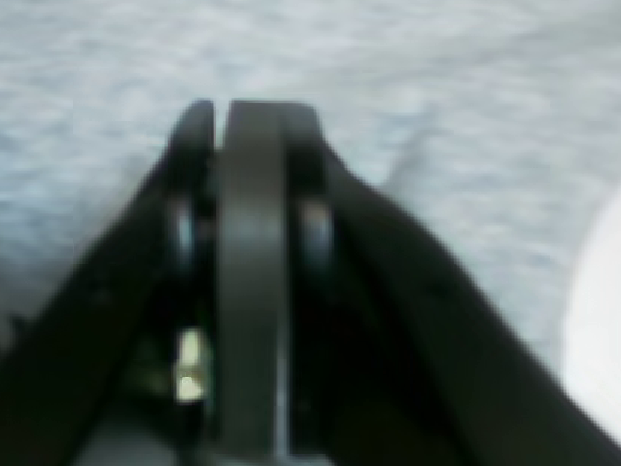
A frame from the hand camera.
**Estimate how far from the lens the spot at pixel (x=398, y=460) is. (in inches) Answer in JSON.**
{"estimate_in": 3}

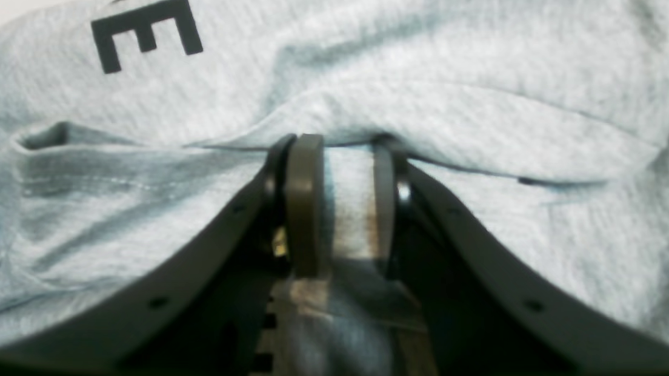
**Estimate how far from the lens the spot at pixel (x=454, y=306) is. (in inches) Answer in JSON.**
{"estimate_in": 3}

